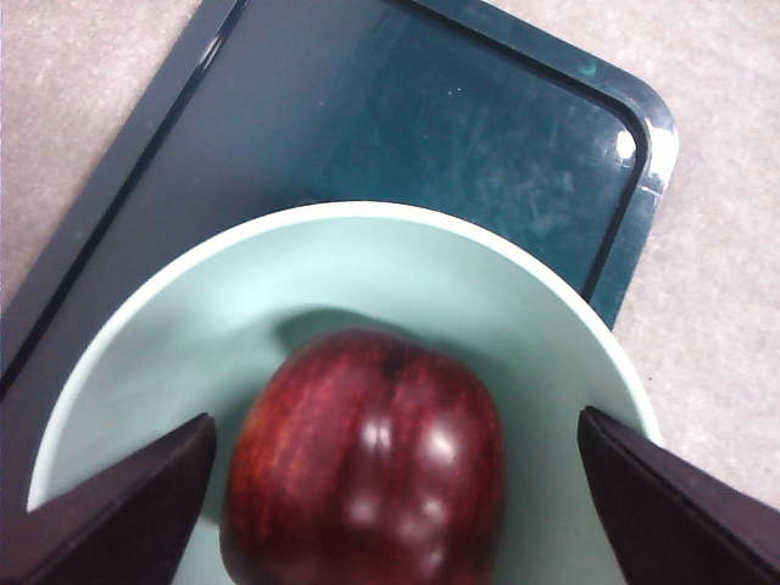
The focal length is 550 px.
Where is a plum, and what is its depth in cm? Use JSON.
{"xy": [367, 463], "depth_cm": 10.7}
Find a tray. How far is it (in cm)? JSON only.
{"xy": [427, 110], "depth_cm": 18.7}
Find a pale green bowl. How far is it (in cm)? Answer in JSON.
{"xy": [367, 218], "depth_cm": 12.1}
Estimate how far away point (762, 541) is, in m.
0.07
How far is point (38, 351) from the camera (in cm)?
16.0
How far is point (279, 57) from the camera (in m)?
0.18
